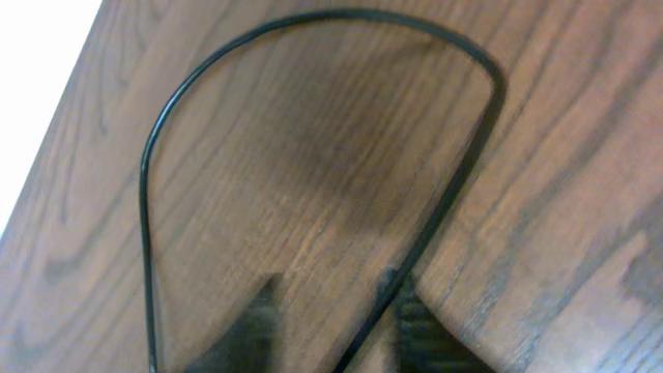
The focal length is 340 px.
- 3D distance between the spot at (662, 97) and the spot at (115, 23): 30.8cm
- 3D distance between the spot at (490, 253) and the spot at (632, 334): 5.4cm
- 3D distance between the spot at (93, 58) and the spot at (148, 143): 9.1cm
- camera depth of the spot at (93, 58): 24.4cm
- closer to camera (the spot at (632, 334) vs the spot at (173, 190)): the spot at (632, 334)
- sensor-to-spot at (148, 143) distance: 21.6cm
